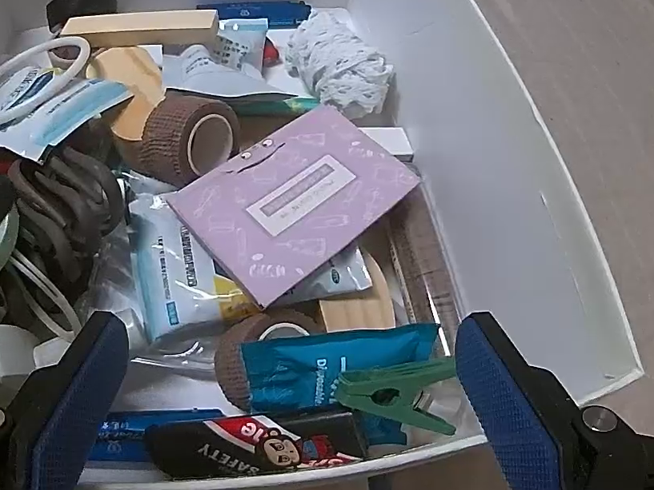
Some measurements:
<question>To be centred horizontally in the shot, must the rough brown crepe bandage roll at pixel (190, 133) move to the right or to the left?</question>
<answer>right</answer>
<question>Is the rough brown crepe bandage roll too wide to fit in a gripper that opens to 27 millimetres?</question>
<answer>yes</answer>
